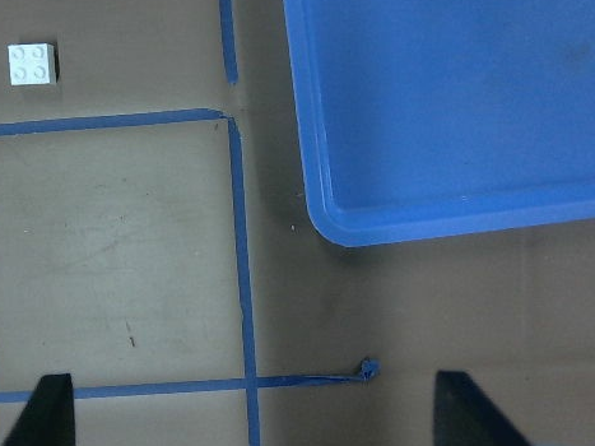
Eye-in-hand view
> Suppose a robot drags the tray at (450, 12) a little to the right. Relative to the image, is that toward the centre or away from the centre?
away from the centre
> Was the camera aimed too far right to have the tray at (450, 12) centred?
no
